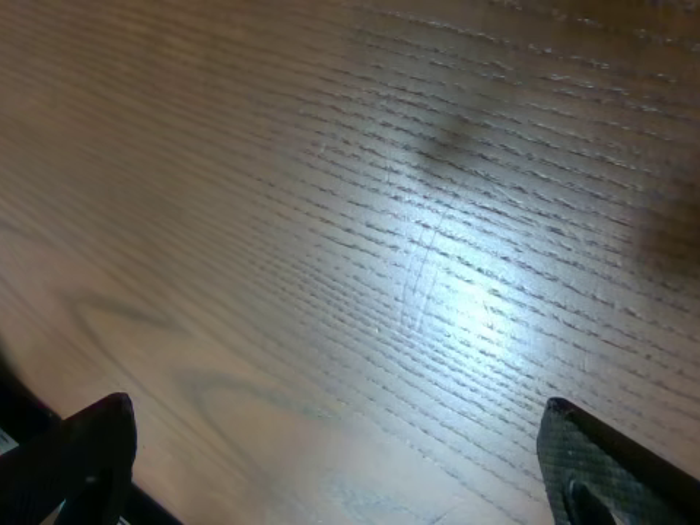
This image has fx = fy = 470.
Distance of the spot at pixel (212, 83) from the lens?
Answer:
0.149 m
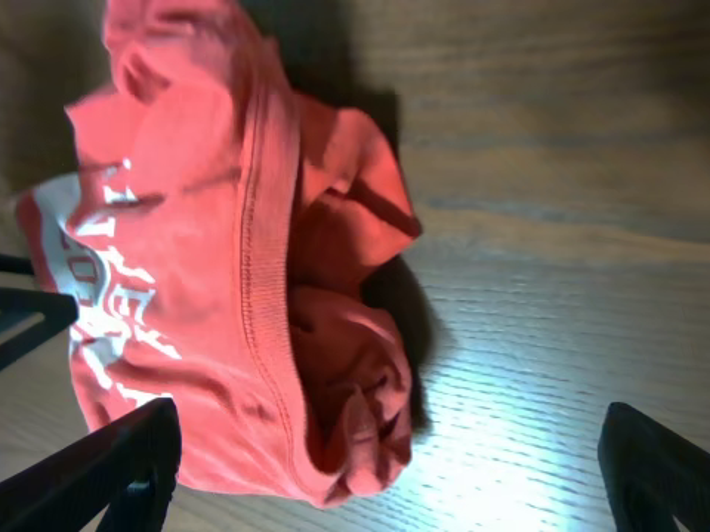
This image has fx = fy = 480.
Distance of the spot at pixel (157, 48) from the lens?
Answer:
0.182 m
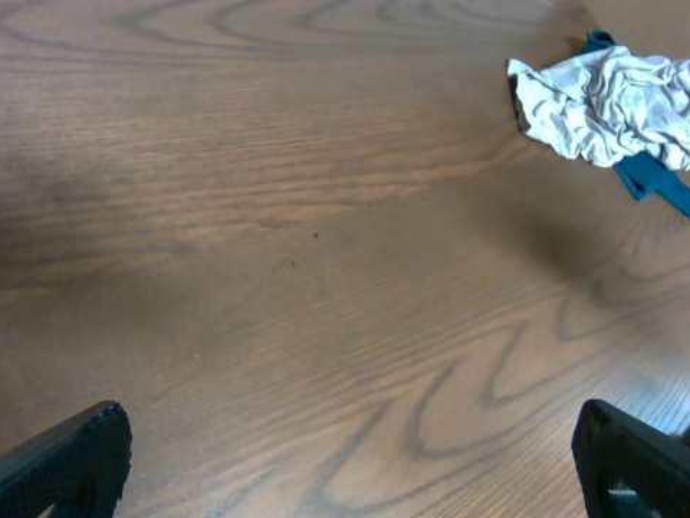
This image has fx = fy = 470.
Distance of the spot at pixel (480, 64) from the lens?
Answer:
0.682 m
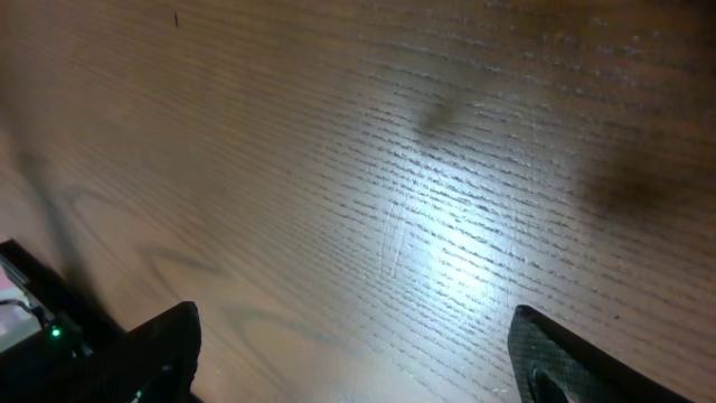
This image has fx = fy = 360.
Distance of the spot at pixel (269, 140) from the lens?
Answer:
0.166 m
